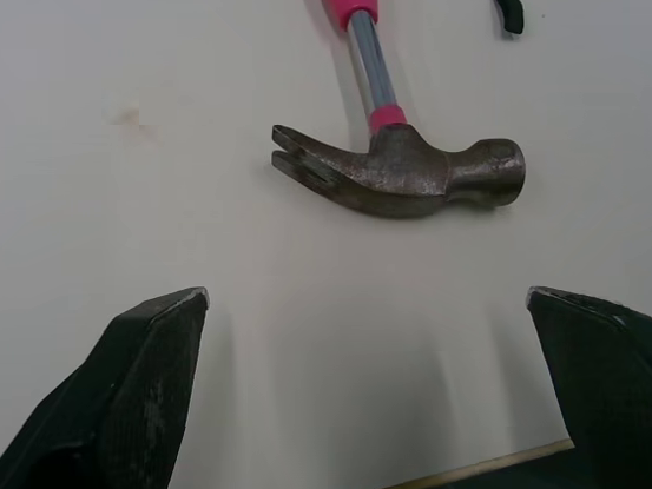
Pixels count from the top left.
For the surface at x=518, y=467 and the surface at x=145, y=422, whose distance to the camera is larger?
the surface at x=518, y=467
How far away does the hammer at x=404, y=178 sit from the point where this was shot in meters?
0.132 meters
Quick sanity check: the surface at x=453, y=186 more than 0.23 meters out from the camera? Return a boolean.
false
